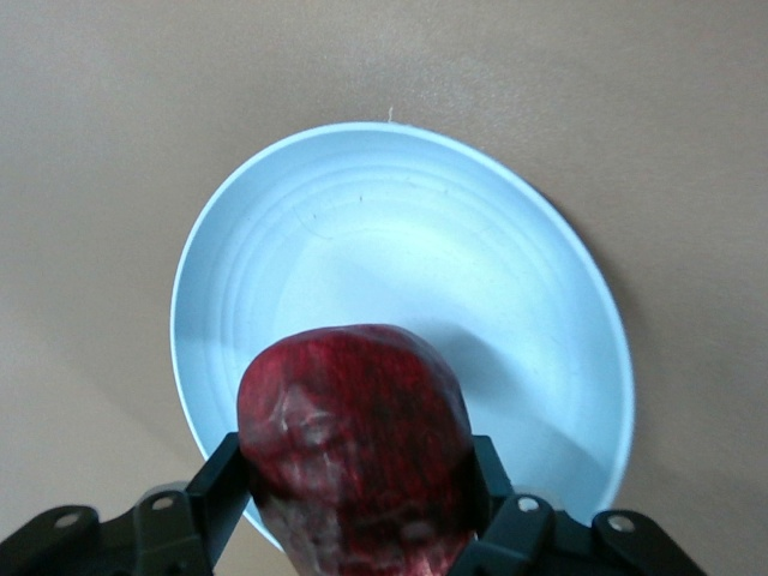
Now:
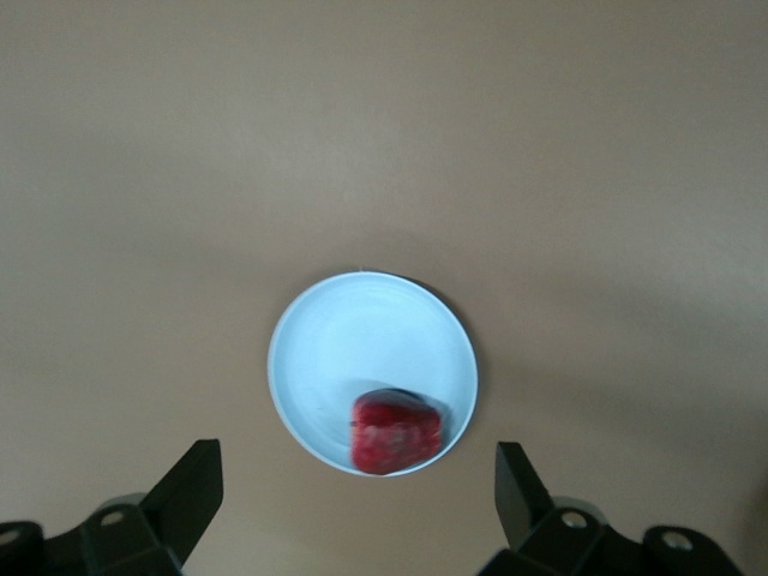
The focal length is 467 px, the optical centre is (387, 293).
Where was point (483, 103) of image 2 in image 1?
out of view
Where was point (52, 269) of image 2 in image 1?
out of view
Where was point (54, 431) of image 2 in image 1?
out of view
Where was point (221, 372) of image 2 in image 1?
[125, 289]
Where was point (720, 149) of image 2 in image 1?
out of view
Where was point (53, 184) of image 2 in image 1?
out of view
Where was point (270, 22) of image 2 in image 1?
out of view
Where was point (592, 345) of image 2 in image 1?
out of view
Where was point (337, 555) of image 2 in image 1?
out of view
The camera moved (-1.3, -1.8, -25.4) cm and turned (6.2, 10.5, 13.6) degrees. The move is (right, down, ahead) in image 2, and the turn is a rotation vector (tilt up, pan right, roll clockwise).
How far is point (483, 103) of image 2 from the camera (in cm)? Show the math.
Same point in image 1: out of view, so can't triangulate
Estimated depth ≈ 39.6 cm
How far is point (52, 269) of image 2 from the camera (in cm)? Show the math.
Same point in image 1: out of view, so can't triangulate
Estimated depth ≈ 49.9 cm
